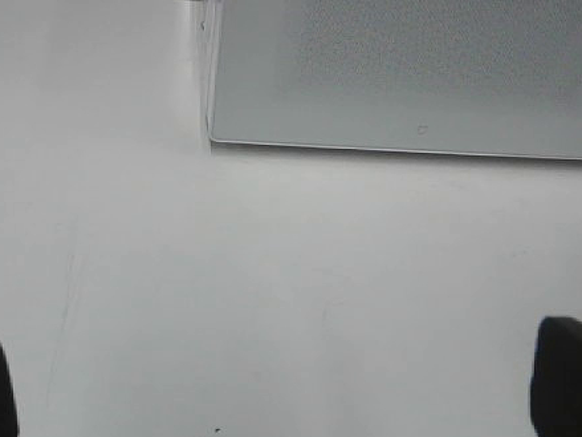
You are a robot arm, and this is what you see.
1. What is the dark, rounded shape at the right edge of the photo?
It is probably one of the gripper's fingers.
2. in gripper frame, up/down to the spot @ (452, 32)? Give it in cm.
3.4cm up
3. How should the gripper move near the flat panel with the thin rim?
Slowly, without scraping its surface.
4. How far forward, along the gripper's axis, is the spot @ (452, 32) from the tips of the jaws? Give it in cm.
31.1cm
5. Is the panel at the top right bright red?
No, the panel at the top right is grey.
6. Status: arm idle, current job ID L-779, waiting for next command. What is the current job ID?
The current job ID is L-779.
